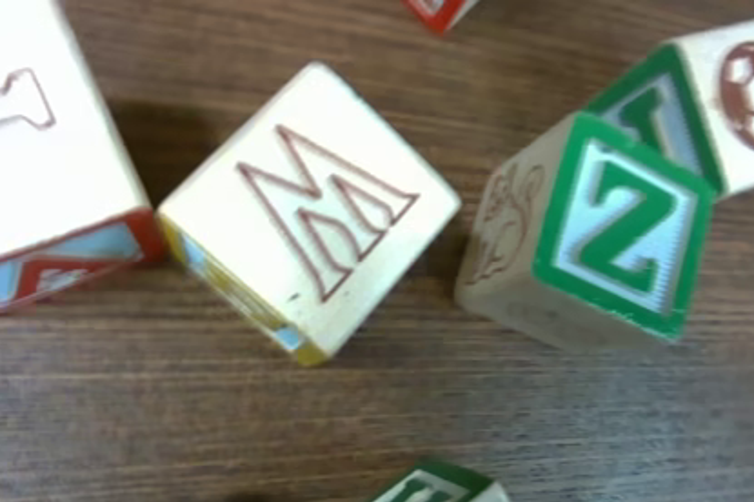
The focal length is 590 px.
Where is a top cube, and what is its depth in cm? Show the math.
Pixel: (718, 100)
Opposite edges: (684, 36), (736, 193)
Size in pixels = sqrt((736 - 684)^2 + (193 - 36)^2) = 165 px
Real size: about 3.1 cm
Distance = focal length * real size / size in pixels = 590 * 3.1 / 165 = 11.1 cm
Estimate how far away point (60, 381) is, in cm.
9.9
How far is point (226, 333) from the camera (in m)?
0.109
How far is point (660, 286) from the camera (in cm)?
9.9
